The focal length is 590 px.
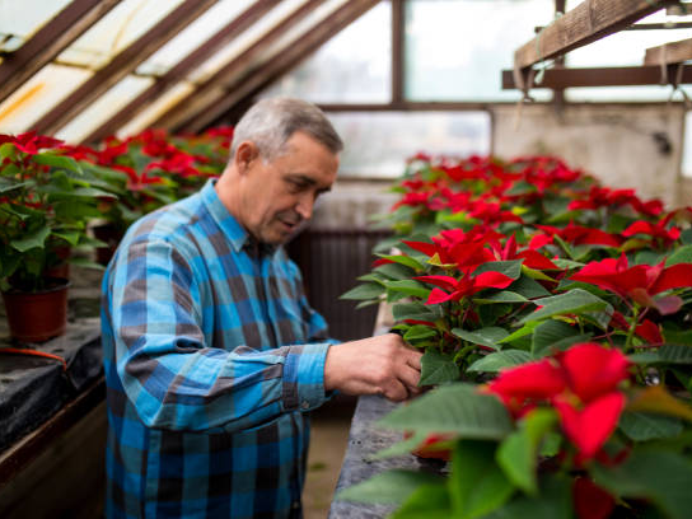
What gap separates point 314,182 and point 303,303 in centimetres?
47

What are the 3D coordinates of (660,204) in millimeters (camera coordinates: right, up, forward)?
(765, 134, 1424)

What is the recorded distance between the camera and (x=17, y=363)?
4.09ft

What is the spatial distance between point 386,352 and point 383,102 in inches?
158

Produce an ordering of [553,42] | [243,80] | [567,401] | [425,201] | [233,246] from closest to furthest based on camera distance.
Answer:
[567,401] < [553,42] < [233,246] < [425,201] < [243,80]

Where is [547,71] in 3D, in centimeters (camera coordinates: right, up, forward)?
(45, 42, 131)

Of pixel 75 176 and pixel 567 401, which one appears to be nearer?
pixel 567 401

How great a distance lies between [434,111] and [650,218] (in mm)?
3330

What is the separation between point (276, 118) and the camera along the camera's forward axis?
4.24ft

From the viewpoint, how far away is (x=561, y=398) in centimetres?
41

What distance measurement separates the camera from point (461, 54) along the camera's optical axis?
4.50m

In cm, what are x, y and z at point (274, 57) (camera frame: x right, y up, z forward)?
(-53, 150, 440)

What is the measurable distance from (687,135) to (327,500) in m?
3.68

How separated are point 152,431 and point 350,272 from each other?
3.45 meters

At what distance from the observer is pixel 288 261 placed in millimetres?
1717

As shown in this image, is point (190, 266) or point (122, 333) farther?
point (190, 266)

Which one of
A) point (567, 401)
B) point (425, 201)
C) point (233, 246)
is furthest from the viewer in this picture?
point (425, 201)

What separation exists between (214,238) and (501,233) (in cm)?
63

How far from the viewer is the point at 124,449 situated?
1.23 metres

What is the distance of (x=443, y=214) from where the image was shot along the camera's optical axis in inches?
64.3

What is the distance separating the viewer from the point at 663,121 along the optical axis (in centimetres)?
432

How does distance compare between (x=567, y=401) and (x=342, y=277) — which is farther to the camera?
(x=342, y=277)

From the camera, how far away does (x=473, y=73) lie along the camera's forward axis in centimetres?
452
